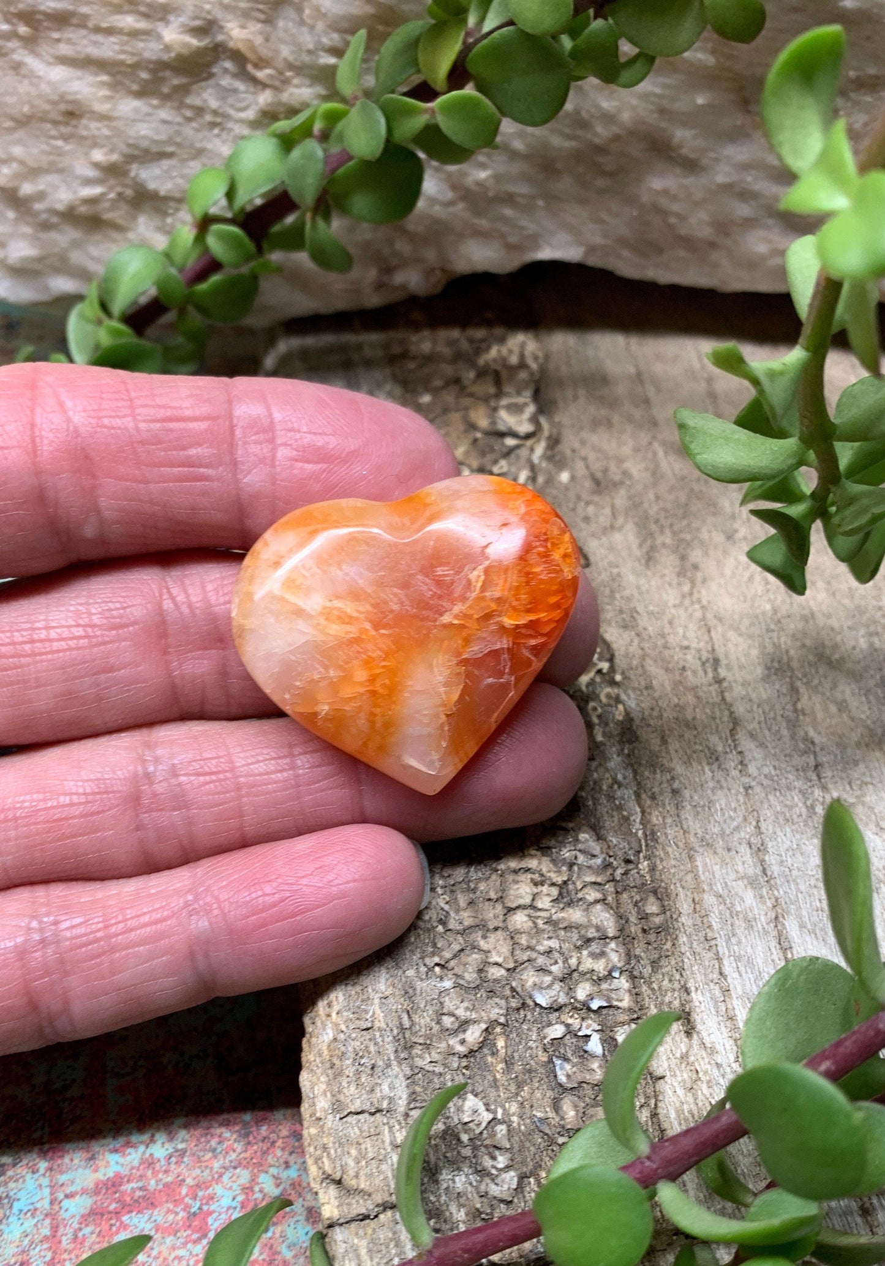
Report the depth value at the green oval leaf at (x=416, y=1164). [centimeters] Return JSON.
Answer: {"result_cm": 15.9}
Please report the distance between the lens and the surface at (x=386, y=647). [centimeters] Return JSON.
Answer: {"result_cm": 18.7}
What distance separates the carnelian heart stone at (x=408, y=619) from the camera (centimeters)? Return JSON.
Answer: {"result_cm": 18.7}
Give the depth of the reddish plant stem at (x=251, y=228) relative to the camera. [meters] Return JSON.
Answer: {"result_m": 0.211}
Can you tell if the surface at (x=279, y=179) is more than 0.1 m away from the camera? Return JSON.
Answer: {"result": true}
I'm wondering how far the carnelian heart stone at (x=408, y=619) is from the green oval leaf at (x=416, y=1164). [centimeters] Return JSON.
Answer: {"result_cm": 6.2}
